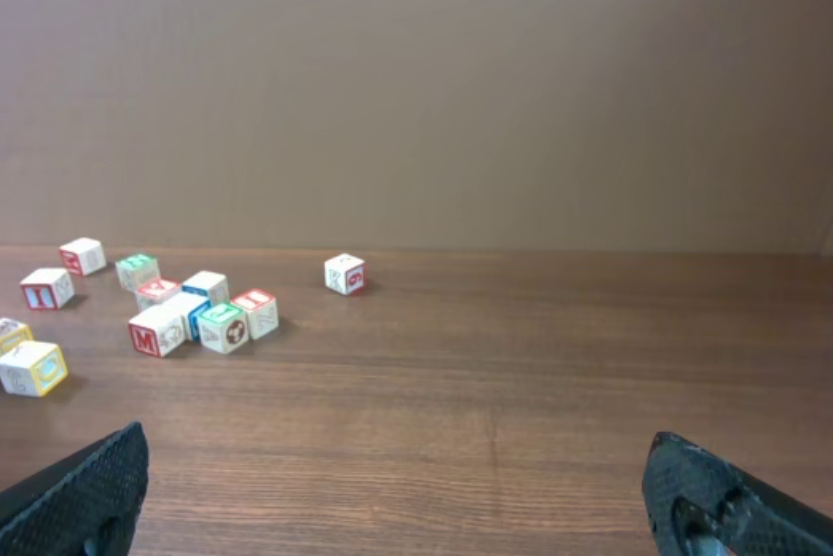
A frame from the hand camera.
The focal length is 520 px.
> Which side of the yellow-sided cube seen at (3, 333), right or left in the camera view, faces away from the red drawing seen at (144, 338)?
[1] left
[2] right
1
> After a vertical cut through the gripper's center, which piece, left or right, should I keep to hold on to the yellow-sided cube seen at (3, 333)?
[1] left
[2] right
1
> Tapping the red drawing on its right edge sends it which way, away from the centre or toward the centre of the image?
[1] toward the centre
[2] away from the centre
2
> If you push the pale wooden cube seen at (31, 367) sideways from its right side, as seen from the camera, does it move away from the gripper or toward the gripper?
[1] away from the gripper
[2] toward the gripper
1
